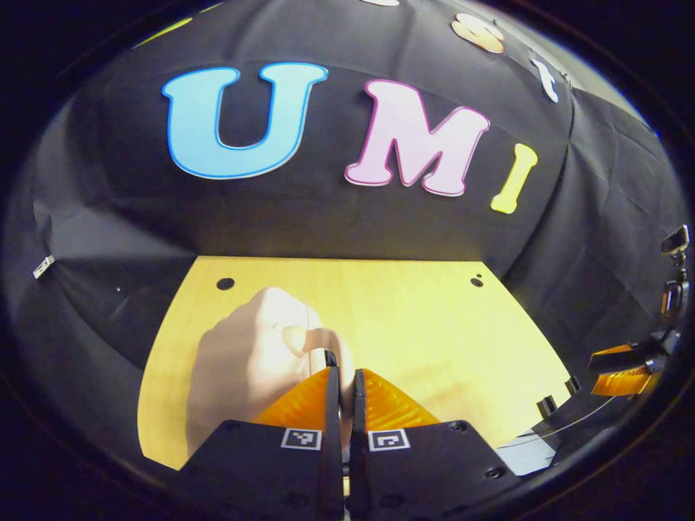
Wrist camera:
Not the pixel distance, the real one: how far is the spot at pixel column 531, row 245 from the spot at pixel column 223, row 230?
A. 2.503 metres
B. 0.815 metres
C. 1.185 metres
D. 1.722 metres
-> C
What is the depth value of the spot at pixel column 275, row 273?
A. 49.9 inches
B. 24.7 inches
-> B
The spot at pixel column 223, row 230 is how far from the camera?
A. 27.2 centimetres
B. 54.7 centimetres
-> B
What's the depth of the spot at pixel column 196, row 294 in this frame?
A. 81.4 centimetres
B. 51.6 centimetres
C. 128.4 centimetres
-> B
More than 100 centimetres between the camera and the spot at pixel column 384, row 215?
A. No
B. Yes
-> A
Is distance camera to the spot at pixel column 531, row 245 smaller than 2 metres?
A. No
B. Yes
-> B
